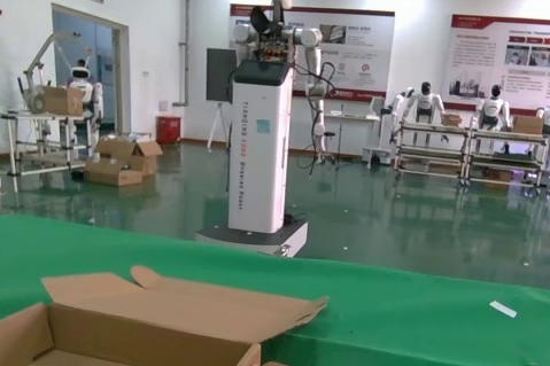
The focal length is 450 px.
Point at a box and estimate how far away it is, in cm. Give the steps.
Pixel: (526, 124)
Opposite edges: (514, 123), (542, 127)
Apparent span = sqrt((542 - 514)**2 + (127 - 123)**2) = 28 px
Physical span ~ 34.3 cm
Distance from the camera = focal length * physical span / apparent span = 450 * 34.3 / 28 = 551.2 cm
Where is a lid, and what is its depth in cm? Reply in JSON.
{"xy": [194, 308], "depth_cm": 58.1}
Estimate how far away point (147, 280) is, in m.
0.676
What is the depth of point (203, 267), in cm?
76.4
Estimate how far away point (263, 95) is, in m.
2.426
